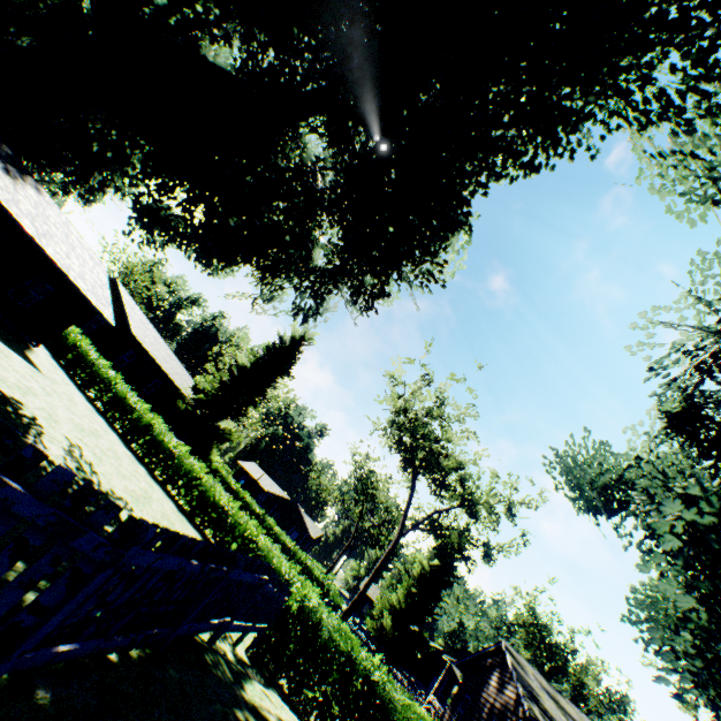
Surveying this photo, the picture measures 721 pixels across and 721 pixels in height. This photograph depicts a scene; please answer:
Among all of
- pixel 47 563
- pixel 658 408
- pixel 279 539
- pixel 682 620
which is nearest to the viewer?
pixel 47 563

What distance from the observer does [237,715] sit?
445 cm

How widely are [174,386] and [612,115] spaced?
131ft

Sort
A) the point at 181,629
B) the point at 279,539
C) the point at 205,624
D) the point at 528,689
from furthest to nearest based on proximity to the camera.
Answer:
the point at 279,539 > the point at 528,689 > the point at 205,624 > the point at 181,629

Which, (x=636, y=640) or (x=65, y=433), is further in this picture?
(x=636, y=640)

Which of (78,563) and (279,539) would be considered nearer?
(78,563)

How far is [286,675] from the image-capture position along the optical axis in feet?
32.3

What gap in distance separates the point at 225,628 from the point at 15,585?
520 centimetres

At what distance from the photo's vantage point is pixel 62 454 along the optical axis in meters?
10.5

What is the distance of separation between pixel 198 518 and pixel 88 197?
34.1 meters

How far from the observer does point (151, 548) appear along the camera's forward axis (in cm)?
291

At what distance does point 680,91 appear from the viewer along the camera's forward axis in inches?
289

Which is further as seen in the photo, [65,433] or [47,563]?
[65,433]

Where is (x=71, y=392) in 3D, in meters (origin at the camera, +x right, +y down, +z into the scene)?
(-14.60, 1.60, 18.63)

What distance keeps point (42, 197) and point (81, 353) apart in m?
8.96

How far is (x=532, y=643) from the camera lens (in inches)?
2052

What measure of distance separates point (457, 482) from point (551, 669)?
35.2m

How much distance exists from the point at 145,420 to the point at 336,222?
15.4 m

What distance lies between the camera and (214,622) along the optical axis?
18.3 feet

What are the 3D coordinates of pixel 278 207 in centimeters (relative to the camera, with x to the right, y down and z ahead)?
(-450, -833, 2015)

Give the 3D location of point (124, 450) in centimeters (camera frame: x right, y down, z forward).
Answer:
(-1148, 440, 1794)

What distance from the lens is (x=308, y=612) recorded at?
1051 cm

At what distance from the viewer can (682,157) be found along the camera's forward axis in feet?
37.7
